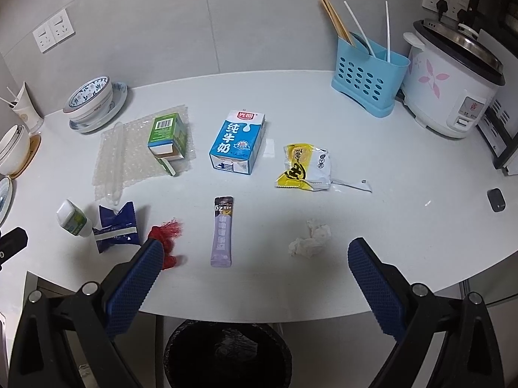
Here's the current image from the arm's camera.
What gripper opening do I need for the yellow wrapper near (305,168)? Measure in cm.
7.4 centimeters
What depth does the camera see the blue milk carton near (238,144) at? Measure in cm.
35.1 centimeters
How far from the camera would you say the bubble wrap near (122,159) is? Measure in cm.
40.4 centimeters
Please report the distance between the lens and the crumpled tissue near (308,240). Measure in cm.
28.8 centimeters
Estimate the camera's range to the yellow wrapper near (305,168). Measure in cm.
35.9 centimeters
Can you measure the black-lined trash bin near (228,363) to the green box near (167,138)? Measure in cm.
65.1 centimeters
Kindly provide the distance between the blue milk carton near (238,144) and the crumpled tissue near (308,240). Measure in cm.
17.7 centimeters
